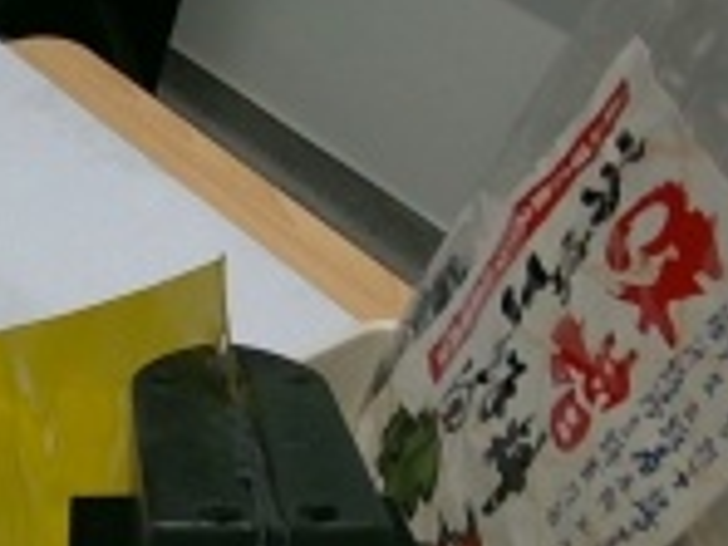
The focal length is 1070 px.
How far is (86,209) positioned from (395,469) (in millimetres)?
268

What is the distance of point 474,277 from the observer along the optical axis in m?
0.264

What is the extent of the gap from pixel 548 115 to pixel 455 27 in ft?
4.285

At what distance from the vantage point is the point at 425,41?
1561 millimetres

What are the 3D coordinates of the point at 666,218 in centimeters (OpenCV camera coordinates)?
(5.0, -0.9, 20.1)

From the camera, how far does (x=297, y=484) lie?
8.8 cm

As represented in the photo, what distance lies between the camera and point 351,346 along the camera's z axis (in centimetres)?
31.4

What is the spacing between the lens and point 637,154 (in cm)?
21.7

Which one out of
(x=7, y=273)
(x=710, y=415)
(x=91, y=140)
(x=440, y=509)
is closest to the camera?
(x=710, y=415)

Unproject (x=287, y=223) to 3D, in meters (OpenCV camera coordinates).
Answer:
(-0.040, -0.025, 0.558)

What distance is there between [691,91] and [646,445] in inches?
2.52

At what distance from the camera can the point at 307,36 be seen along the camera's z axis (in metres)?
1.668

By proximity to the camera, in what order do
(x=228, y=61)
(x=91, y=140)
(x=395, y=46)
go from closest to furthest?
1. (x=91, y=140)
2. (x=395, y=46)
3. (x=228, y=61)

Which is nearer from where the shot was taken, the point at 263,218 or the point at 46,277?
the point at 46,277

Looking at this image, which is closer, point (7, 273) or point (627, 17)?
point (627, 17)

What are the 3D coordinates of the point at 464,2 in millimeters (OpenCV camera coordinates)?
(123, -355, 1511)

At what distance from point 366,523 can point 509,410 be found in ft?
0.487

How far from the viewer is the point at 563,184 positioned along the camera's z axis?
9.46 inches

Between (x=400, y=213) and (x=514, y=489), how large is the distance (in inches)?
57.82

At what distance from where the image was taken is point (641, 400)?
0.636 ft

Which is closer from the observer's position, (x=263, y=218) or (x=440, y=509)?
(x=440, y=509)

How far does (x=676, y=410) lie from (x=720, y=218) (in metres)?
0.032

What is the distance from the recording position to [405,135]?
163.6 cm
